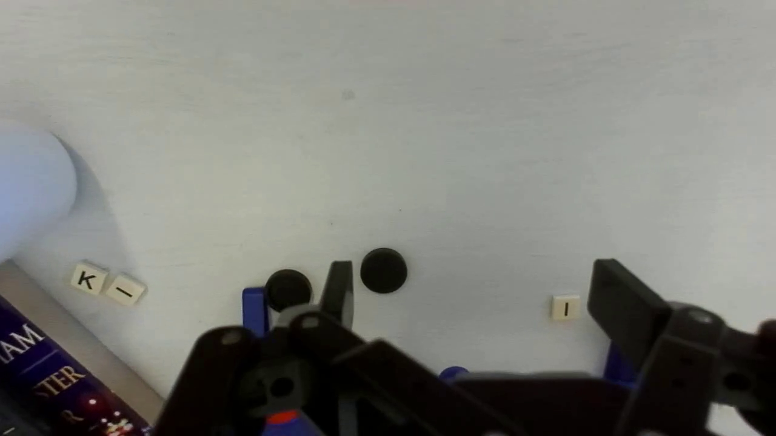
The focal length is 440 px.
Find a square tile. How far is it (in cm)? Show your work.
Location: (125, 291)
Endpoints: (112, 282), (139, 297)
Size in pixels = √((139 − 112)² + (297 − 282)²) = 31 px
True size ≈ 1.9 cm
Depth = focal length × true size ÷ size in pixels = 440 × 1.9 ÷ 31 = 27.0 cm
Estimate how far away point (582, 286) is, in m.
0.309
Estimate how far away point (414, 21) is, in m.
0.249
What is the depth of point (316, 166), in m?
0.275
